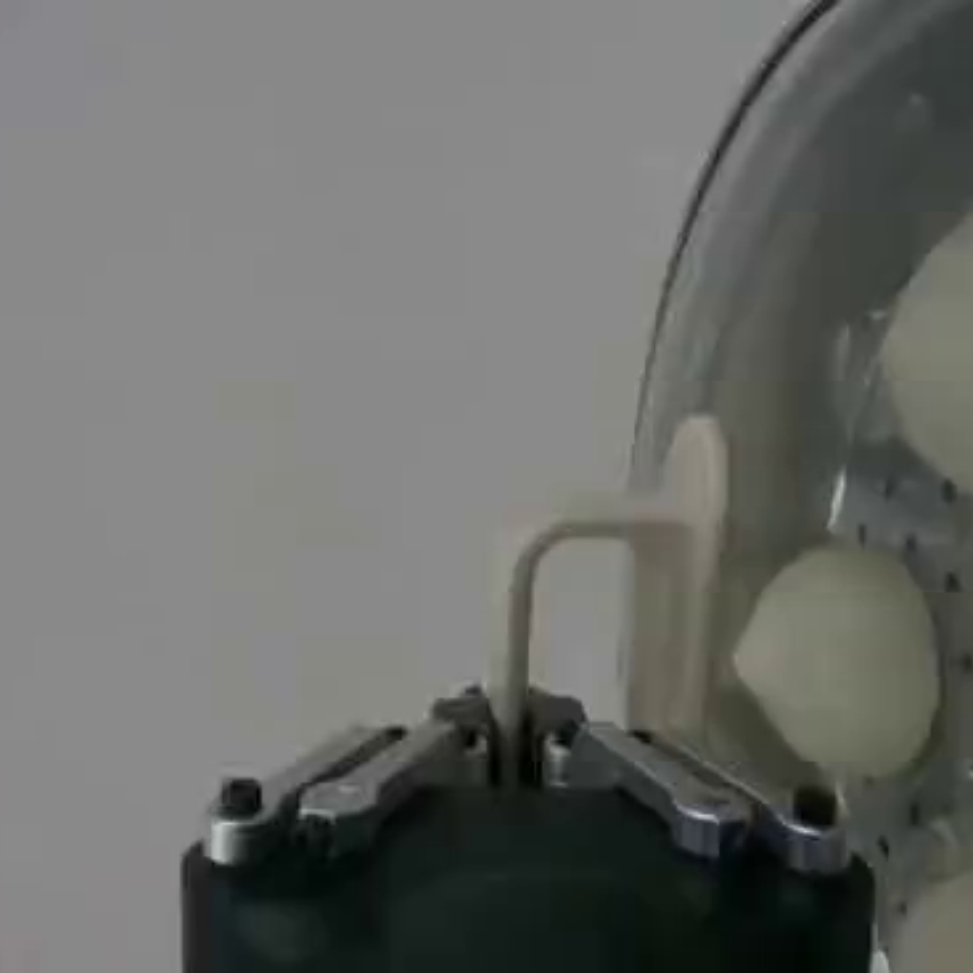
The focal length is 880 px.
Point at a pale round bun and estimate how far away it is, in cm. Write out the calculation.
Position in the image: (839, 672)
Opposite edges: (836, 548), (836, 770)
Size in the image = 770 - 548 = 222 px
True size: about 7.0 cm
Distance = focal length * true size / size in the image = 880 * 7.0 / 222 = 27.7 cm
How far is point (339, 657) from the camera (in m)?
0.53
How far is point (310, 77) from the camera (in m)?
0.47
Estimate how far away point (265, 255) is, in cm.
48.4
